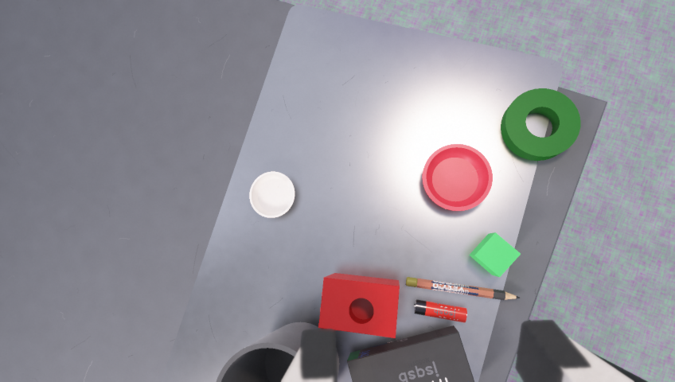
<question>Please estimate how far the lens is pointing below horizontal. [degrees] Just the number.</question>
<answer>79</answer>
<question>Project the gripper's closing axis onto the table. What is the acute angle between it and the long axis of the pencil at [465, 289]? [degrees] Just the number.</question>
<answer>10</answer>
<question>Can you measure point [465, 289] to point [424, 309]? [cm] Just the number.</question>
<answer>5</answer>
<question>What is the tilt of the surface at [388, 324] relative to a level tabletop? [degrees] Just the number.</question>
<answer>0</answer>
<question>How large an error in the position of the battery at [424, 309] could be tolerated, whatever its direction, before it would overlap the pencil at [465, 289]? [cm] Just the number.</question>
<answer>1</answer>
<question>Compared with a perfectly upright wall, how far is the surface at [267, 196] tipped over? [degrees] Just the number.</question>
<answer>90</answer>
